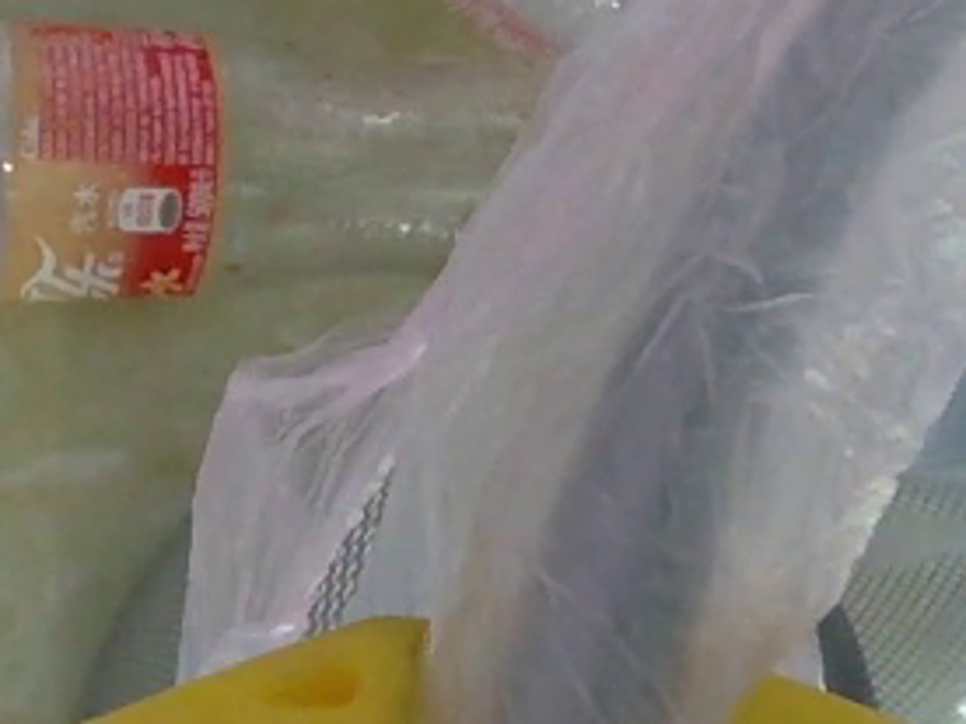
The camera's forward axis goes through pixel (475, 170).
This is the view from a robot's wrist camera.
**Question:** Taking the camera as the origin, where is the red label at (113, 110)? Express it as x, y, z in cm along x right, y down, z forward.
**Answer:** [-7.7, -1.3, 29.4]

